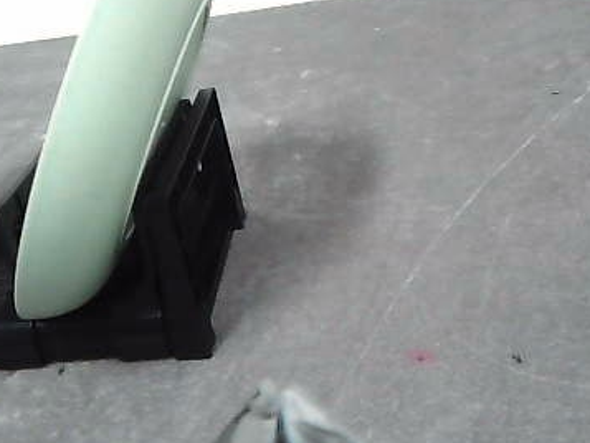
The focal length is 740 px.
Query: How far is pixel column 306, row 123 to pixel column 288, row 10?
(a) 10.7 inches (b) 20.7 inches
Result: (a)
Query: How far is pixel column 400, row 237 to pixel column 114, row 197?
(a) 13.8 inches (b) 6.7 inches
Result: (b)
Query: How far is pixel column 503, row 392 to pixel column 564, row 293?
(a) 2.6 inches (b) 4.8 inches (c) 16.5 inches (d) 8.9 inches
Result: (a)
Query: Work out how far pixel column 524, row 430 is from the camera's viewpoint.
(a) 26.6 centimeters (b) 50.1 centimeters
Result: (a)
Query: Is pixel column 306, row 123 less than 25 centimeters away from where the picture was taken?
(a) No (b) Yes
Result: (a)
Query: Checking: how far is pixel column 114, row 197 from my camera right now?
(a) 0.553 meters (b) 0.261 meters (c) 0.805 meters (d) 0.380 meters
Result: (b)
